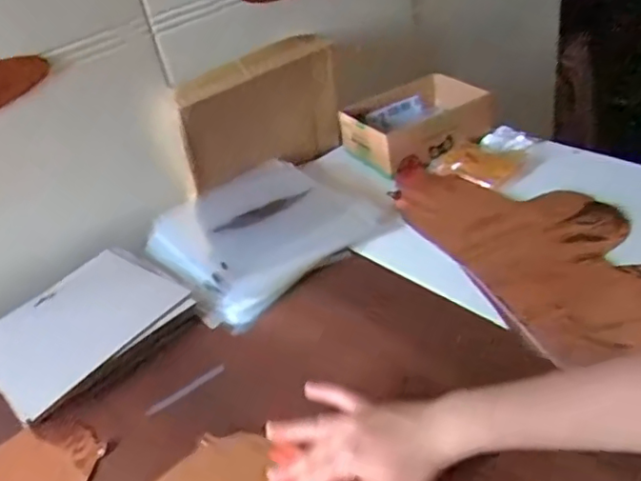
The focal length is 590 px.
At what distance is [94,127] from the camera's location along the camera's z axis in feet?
2.350

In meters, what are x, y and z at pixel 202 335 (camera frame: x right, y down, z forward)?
(-0.126, 0.101, 0.631)

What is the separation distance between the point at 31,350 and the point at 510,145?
0.686 metres

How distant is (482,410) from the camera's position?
1.425 ft

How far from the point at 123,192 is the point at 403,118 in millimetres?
446

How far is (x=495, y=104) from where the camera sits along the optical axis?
983 millimetres

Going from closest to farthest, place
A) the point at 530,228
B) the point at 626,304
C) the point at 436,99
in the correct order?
the point at 626,304, the point at 530,228, the point at 436,99

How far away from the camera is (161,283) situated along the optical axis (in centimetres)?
67.7

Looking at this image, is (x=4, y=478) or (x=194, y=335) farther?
(x=194, y=335)

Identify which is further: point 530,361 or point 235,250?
point 235,250

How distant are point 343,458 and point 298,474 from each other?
0.152 feet

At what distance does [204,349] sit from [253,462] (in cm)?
16.0

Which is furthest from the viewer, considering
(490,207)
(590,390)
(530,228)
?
(490,207)

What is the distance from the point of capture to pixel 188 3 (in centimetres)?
87.7

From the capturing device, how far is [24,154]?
704 mm

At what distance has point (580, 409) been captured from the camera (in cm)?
41.8

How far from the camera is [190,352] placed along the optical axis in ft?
2.031

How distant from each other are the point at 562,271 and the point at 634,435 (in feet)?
0.818

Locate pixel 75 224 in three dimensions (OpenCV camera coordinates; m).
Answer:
(-0.325, -0.022, 0.780)

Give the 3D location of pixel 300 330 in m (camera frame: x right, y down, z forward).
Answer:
(-0.021, 0.096, 0.636)

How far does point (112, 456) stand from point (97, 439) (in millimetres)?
31

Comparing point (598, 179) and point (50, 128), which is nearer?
point (50, 128)

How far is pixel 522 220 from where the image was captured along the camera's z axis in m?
0.697
